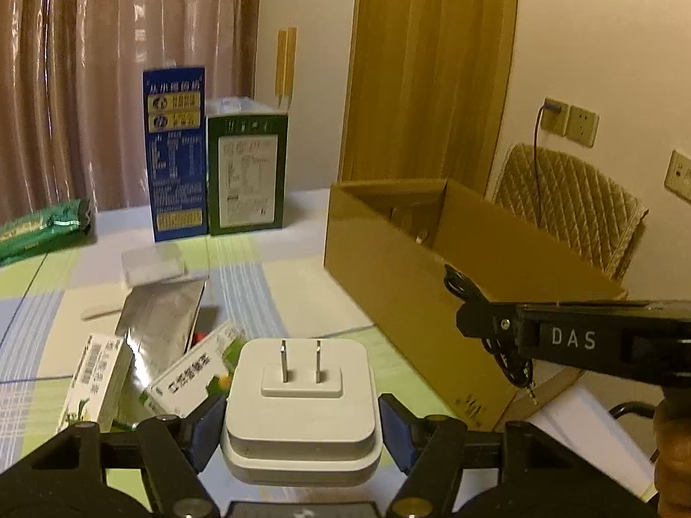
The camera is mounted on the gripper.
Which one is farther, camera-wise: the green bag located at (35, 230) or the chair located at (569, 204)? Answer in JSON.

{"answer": "chair"}

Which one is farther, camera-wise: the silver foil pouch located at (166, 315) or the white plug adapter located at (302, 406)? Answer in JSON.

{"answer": "silver foil pouch"}

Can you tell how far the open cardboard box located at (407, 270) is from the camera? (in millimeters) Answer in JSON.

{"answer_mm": 358}

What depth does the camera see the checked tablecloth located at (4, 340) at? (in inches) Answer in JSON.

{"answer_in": 14.3}

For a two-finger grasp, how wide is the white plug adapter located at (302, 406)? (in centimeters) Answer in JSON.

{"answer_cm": 5.5}

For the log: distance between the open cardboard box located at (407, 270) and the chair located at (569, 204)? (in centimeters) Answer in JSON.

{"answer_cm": 65.0}

